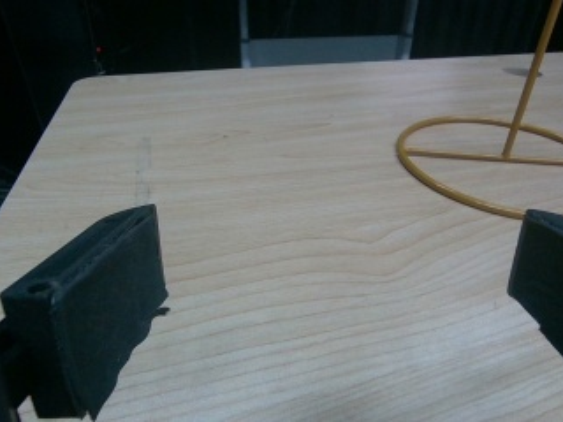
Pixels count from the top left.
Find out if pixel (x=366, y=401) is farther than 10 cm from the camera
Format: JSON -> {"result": true}
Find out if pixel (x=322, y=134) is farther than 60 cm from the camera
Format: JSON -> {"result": false}
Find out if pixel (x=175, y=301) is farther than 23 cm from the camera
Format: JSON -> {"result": false}
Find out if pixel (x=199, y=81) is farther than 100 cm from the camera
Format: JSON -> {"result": false}
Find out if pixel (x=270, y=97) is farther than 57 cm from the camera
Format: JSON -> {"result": false}
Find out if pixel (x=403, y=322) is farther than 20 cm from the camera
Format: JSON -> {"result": false}
